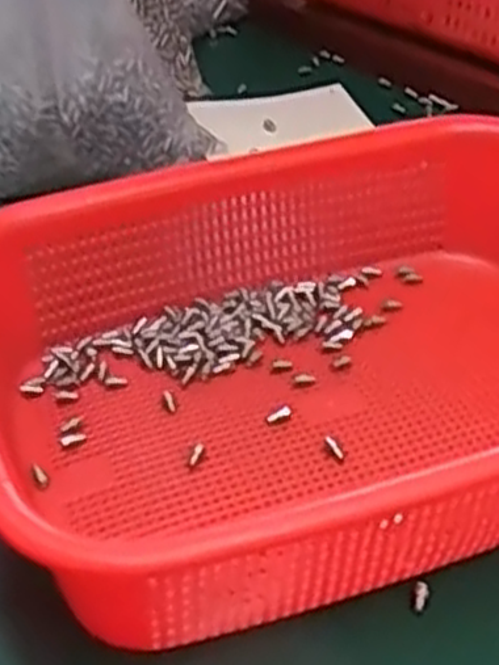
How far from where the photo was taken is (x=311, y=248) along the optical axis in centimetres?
45.6

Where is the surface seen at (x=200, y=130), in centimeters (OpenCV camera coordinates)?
(-2.9, -11.9, 55.7)

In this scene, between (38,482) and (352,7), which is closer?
(38,482)

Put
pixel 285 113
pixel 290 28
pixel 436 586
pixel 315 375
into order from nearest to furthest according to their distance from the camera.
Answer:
pixel 436 586 < pixel 315 375 < pixel 285 113 < pixel 290 28

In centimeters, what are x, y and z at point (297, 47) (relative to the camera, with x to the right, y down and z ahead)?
(3.7, -21.9, 72.8)

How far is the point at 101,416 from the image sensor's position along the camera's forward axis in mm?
391

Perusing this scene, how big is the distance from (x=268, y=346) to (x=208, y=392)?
3.9 cm

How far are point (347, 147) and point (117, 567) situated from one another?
0.783 ft

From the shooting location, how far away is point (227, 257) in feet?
1.45

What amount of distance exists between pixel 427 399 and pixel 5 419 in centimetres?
17.4

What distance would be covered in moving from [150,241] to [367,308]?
4.12 inches

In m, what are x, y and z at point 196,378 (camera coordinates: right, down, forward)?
(-0.023, 0.020, 0.404)

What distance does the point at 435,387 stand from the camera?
1.329 feet

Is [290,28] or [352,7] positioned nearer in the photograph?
[352,7]

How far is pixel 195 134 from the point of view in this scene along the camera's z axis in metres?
0.55

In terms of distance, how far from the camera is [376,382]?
403mm

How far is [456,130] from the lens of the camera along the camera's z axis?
16.64 inches

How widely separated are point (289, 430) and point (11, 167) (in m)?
0.23

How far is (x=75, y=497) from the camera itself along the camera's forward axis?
360mm

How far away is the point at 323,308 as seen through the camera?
1.451ft

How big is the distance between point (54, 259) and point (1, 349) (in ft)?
0.15

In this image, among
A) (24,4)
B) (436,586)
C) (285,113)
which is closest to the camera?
(436,586)

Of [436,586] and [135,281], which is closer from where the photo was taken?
[436,586]
